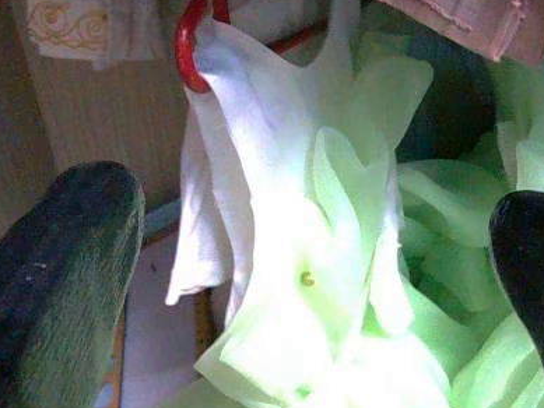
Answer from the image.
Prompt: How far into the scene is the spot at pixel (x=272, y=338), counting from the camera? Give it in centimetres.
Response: 27.9 cm

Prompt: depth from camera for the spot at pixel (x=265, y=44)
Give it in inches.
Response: 11.2 in

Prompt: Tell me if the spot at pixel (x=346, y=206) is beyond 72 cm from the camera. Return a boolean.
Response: false

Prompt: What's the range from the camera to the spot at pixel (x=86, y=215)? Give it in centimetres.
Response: 7.8 cm

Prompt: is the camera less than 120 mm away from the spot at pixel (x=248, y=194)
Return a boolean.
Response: false

